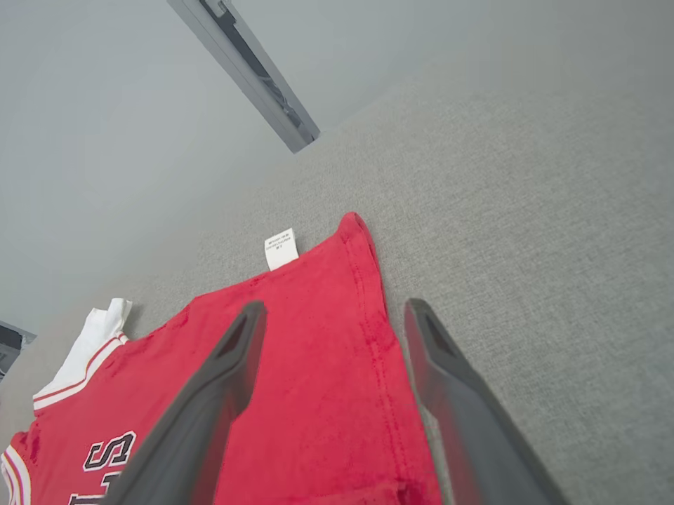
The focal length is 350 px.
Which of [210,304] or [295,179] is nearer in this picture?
[210,304]

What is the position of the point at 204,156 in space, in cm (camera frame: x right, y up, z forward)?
(-25.9, 18.7, 68.7)

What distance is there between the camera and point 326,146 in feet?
1.208

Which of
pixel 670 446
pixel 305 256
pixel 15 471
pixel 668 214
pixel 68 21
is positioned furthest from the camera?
pixel 68 21

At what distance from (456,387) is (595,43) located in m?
0.283

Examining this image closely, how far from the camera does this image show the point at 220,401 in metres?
0.069

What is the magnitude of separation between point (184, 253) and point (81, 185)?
47.7cm

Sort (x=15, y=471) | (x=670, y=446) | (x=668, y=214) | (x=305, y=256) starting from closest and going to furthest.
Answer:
(x=670, y=446) < (x=668, y=214) < (x=305, y=256) < (x=15, y=471)

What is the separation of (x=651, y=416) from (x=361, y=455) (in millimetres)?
112

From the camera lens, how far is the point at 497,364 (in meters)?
0.150

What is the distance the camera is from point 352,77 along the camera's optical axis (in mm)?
622

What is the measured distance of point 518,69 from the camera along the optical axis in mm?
265

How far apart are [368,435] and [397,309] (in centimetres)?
6.7

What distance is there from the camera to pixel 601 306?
0.143 metres

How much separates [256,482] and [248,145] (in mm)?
624

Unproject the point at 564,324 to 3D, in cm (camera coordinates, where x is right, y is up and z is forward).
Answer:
(9.8, -3.1, 14.6)

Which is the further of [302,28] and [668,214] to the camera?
[302,28]

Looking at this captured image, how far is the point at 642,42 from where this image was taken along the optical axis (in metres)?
0.220

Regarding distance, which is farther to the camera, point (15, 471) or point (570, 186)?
point (15, 471)

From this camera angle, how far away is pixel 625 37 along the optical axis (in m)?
0.229

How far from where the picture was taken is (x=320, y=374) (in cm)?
18.6

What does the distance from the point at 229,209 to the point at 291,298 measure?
213mm

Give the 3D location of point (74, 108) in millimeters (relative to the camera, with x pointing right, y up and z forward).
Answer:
(-458, 251, 602)
